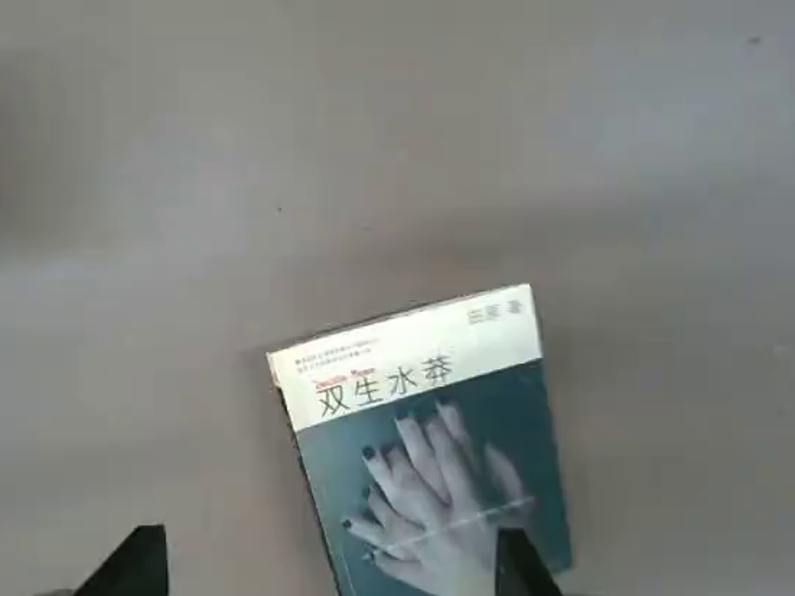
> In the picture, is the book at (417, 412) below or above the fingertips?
above
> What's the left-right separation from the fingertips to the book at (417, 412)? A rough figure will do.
4 centimetres right
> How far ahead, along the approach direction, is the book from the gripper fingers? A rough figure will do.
about 20 centimetres
